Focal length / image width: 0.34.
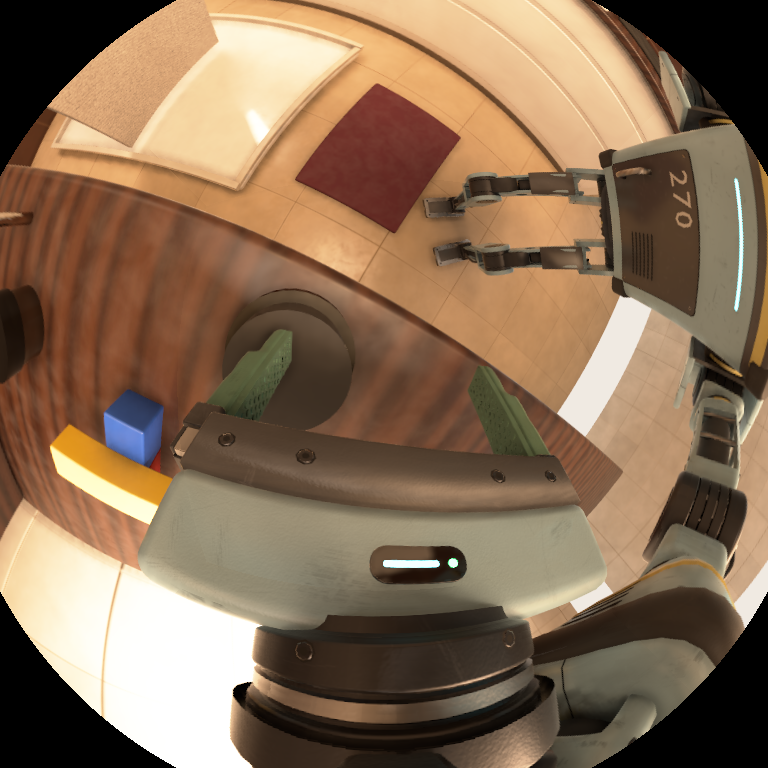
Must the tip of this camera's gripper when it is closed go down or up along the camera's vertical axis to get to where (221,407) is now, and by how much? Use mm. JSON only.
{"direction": "down", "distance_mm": 21}

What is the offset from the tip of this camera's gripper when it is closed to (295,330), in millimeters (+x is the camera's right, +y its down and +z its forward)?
(-57, -21, 7)

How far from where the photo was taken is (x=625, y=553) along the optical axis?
4.373ft

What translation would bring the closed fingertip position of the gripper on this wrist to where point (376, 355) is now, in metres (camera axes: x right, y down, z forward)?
(-0.008, -0.013, 0.090)

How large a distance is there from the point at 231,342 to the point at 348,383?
0.282ft

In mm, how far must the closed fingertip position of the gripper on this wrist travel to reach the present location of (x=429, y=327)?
113

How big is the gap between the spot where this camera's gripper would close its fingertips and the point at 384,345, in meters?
0.090

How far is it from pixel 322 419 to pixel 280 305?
8.9 centimetres

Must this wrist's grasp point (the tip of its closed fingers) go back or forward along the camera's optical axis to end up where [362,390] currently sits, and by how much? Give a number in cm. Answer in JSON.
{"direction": "forward", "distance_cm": 10.2}

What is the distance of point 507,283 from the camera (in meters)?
1.225

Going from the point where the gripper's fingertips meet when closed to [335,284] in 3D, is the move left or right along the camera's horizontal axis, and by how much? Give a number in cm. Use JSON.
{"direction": "left", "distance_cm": 4.1}

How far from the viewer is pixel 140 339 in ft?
0.548

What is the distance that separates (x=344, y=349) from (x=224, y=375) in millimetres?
86

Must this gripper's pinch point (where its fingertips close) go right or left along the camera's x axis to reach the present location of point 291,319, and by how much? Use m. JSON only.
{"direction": "left", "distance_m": 0.059}

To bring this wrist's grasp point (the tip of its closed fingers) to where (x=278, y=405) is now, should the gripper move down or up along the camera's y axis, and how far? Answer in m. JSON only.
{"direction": "down", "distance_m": 0.028}

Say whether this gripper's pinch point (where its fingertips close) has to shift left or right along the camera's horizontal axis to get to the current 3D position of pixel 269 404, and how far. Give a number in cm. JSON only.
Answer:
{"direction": "left", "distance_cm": 8.3}

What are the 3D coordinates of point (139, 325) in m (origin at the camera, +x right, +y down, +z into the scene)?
(-0.223, -0.053, 0.162)

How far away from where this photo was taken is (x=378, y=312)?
0.224 meters

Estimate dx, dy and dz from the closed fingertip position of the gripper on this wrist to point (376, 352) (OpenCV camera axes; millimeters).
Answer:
(-8, -16, 88)

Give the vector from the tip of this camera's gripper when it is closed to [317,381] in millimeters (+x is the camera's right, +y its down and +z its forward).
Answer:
(-47, 11, 26)
